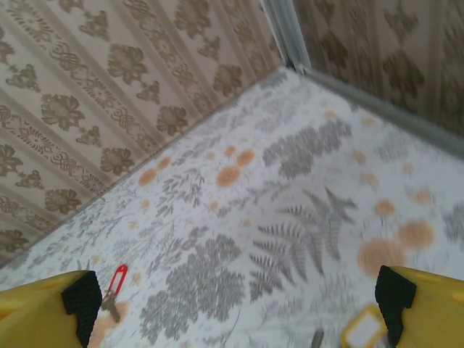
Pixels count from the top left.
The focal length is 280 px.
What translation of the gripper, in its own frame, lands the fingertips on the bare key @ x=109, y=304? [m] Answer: 0.172 left, 0.255 down and 0.206 forward
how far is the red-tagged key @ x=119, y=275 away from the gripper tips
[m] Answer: 0.377
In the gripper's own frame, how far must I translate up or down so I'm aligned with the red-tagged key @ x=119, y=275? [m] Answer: 0.236 down
